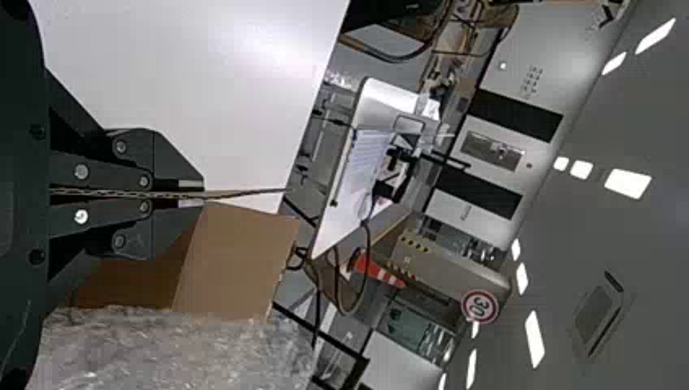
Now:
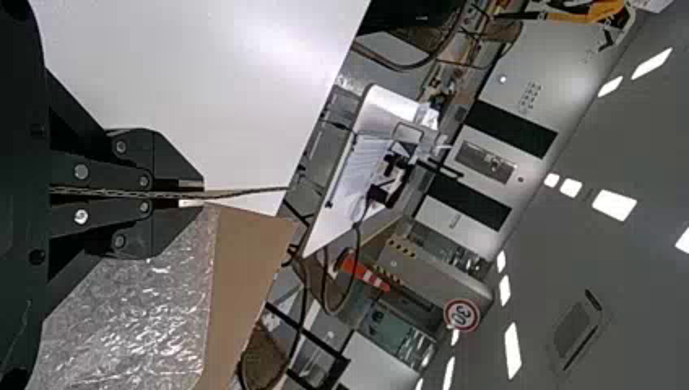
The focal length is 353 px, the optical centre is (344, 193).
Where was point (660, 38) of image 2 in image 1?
[662, 7]
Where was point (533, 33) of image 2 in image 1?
[531, 15]
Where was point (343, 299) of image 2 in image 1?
[358, 299]
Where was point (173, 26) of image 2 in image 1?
[142, 19]
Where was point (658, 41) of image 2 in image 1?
[661, 11]
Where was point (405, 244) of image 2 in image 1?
[417, 239]
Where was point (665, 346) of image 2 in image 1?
out of view
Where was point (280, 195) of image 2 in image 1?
[280, 194]
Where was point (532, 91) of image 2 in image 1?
[533, 75]
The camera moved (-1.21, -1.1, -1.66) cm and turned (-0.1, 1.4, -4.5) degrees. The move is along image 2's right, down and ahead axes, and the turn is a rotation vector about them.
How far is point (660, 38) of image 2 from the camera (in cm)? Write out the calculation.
In image 1: (662, 7)
Lens distortion: small
With the camera's turn undone = (662, 7) rotated by (0.1, -1.4, 4.5) degrees = (660, 35)
Disparity in y = 35 - 38 = -3 px, too small to triangulate
Estimated depth ~ 614.0 cm
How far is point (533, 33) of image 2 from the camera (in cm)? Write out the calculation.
In image 1: (531, 15)
Lens distortion: small
With the camera's turn undone = (531, 15) rotated by (0.1, -1.4, 4.5) degrees = (533, 31)
Disparity in y = 31 - 33 = -2 px, too small to triangulate
Estimated depth ~ 823.0 cm
